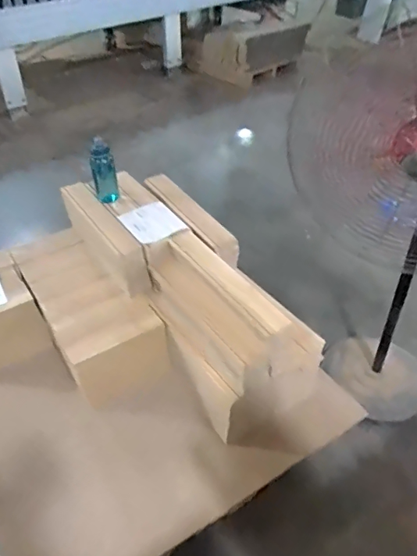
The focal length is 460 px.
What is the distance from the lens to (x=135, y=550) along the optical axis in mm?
1177

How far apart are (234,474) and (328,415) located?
1.239 ft

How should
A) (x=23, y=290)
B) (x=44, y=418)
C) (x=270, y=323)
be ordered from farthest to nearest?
(x=23, y=290)
(x=44, y=418)
(x=270, y=323)

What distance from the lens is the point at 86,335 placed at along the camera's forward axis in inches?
59.51

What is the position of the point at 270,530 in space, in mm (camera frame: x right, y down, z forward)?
(182, 742, 1322)

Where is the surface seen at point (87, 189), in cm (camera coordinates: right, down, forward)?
(-47.3, -34.3, 177.9)

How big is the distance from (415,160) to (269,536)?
1089 millimetres

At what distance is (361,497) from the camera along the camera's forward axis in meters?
1.382

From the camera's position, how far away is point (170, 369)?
148.8 cm

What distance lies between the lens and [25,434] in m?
1.390

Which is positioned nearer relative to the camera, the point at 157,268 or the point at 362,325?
the point at 157,268

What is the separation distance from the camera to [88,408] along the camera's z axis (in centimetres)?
144.9

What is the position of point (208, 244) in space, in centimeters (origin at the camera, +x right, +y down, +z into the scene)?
(0.0, -11.1, 156.3)

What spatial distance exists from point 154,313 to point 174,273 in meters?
0.151

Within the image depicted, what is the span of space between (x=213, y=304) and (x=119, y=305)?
0.347 meters

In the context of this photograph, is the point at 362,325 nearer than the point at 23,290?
No

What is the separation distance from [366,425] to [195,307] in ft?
2.266

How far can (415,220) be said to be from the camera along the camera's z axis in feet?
4.286

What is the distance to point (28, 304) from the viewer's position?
1548 millimetres

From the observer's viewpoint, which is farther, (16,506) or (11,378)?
(11,378)

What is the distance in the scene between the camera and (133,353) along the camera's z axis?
148.8 cm

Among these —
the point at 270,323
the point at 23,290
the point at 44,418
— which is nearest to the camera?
the point at 270,323

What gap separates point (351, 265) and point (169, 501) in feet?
4.173
